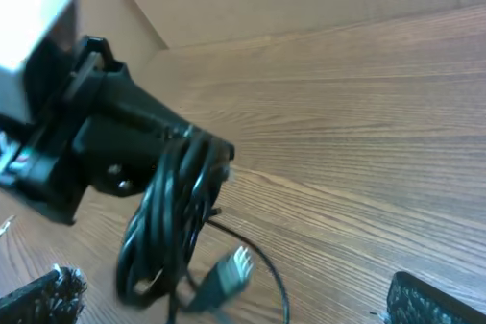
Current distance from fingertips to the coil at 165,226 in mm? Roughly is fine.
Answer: 43mm
